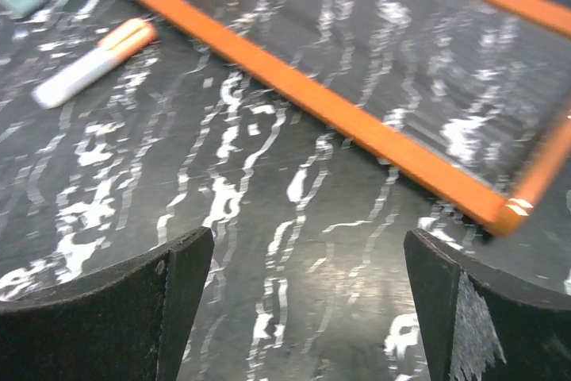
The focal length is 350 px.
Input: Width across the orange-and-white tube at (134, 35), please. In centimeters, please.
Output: 2.5 cm
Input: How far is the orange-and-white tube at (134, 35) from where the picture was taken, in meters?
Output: 0.318 m
